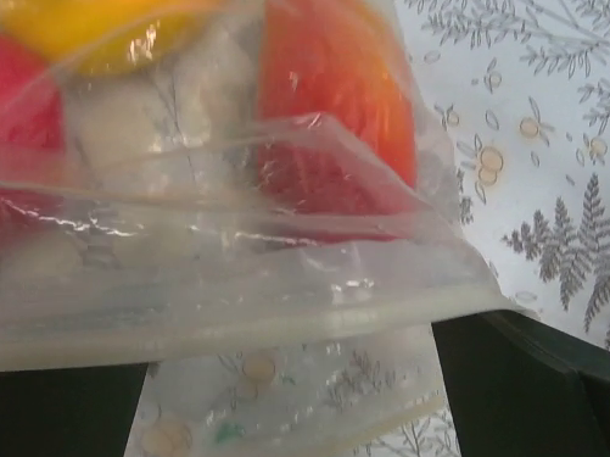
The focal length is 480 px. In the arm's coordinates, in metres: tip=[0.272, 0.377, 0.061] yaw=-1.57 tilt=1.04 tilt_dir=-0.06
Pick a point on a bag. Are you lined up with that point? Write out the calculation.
Bag: pixel (179, 152)
Spot straight below the gripper: (285, 290)
Gap right in the picture ≈ -0.043 m
Gap up in the picture ≈ 0.055 m
Picture right, in the arm's axes = (cos(yaw), sin(yaw)) = (cos(-1.57), sin(-1.57)) = (0.001, -1.000)
Picture up, in the arm's axes = (-sin(yaw), cos(yaw)) = (1.000, 0.001)
Move = gap right * picture right + gap up * picture up = -0.043 * (0.001, -1.000) + 0.055 * (1.000, 0.001) = (0.055, 0.043) m
New position = tip + move = (0.272, 0.377) + (0.055, 0.043) = (0.327, 0.420) m
Distance to move = sqrt(0.055^2 + 0.043^2) = 0.070 m
Lined up (within 0.02 m)? 0.070 >= 0.02, so no
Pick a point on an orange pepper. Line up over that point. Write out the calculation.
Orange pepper: pixel (108, 0)
Spot straight below the gripper: (285, 290)
Gap right in the picture ≈ -0.069 m
Gap up in the picture ≈ 0.108 m
Picture right, in the arm's axes = (cos(yaw), sin(yaw)) = (cos(-1.57), sin(-1.57)) = (0.001, -1.000)
Picture up, in the arm's axes = (-sin(yaw), cos(yaw)) = (1.000, 0.001)
Move = gap right * picture right + gap up * picture up = -0.069 * (0.001, -1.000) + 0.108 * (1.000, 0.001) = (0.108, 0.069) m
New position = tip + move = (0.272, 0.377) + (0.108, 0.069) = (0.380, 0.446) m
Distance to move = sqrt(0.108^2 + 0.069^2) = 0.128 m
Already lined up (within 0.02 m)? 0.128 >= 0.02, so no
